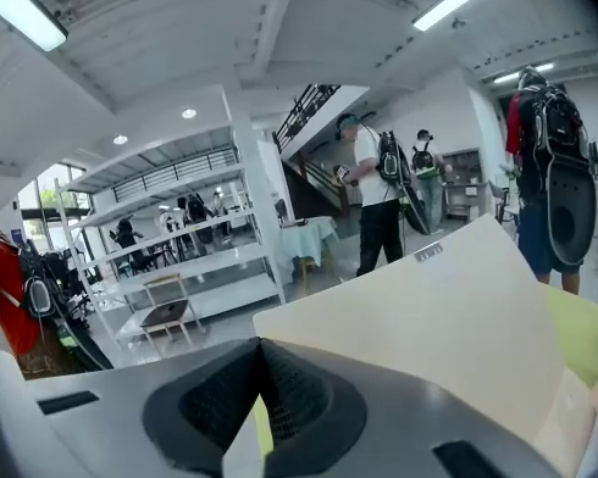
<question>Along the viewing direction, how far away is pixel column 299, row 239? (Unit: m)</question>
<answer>Approximately 1.852 meters.</answer>
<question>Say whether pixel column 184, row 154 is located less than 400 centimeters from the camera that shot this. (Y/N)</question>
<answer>Y.</answer>
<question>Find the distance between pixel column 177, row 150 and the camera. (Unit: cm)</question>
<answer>Approximately 152.1 centimeters.</answer>
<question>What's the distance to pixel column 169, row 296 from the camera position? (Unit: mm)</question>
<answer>Approximately 1866 millimeters.</answer>
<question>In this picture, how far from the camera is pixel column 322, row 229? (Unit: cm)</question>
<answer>Approximately 189.7 centimeters.</answer>
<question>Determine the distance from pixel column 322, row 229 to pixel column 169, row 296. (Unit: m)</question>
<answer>Approximately 2.019 meters.</answer>
